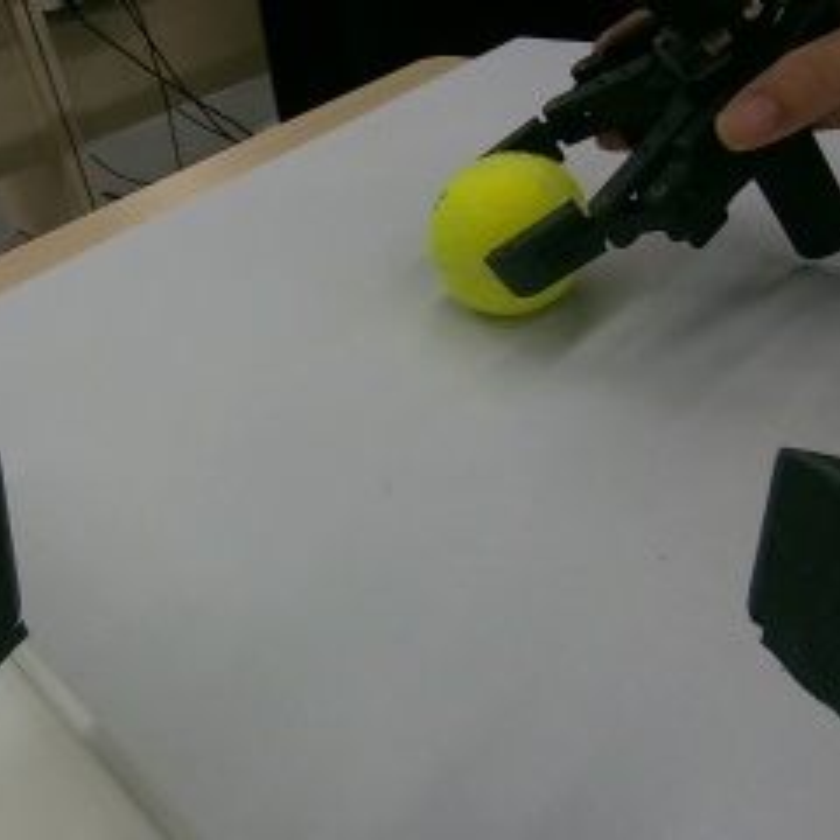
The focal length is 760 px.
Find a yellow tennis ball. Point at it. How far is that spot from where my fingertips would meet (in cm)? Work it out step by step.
Where the fingertips would meet: at (387, 470), depth: about 11.4 cm
Yellow tennis ball: at (516, 183), depth: about 30.0 cm
Forward = object depth - fingertip depth = 30.0 - 11.4 = 18.6 cm
Right of the fingertips: about 6.7 cm
Down from the fingertips: about -10.1 cm
Straight-line distance = sqrt(forward^2 + right^2 + down^2) = sqrt(18.6^2 + 6.7^2 + (-10.1)^2) = 22.2 cm
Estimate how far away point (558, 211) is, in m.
0.283
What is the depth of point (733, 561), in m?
0.229
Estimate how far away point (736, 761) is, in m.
0.184
